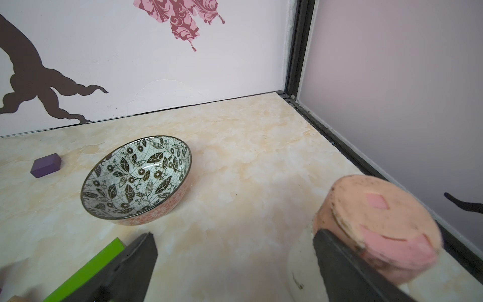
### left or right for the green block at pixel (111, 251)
Left

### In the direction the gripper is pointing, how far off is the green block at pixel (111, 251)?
0.039 metres

